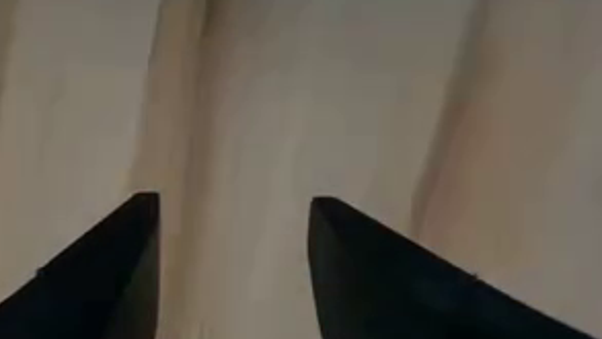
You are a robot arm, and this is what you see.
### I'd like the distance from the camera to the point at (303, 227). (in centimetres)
21.6

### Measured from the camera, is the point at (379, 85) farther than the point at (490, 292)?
Yes.

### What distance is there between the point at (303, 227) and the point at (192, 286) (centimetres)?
4.1

